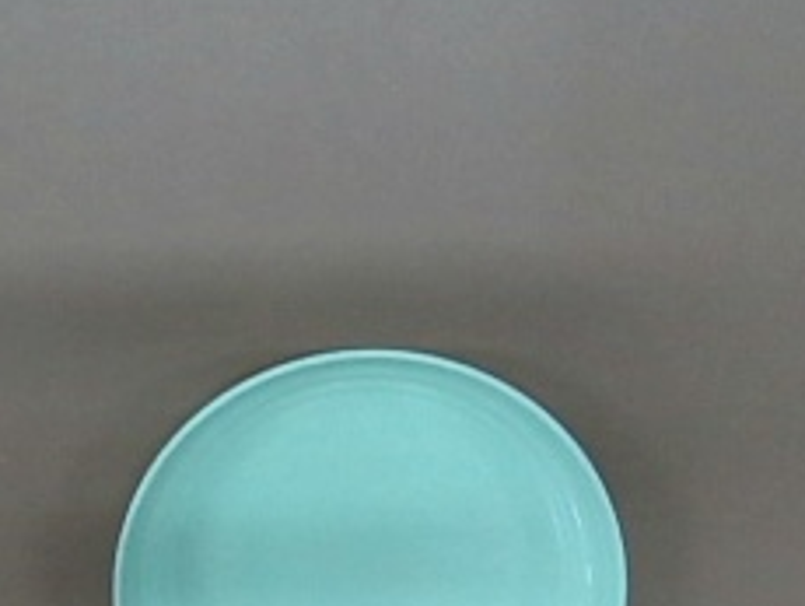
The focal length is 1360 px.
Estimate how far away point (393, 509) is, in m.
0.537
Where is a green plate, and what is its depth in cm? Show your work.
Position in the image: (376, 562)
Endpoints: (117, 588), (624, 588)
Size in the image = 624 - 117 = 507 px
Physical size ~ 19.6 cm
Depth = focal length * physical size / size in the image = 1360 * 19.6 / 507 = 52.6 cm
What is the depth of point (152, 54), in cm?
49.5
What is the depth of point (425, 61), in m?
0.496
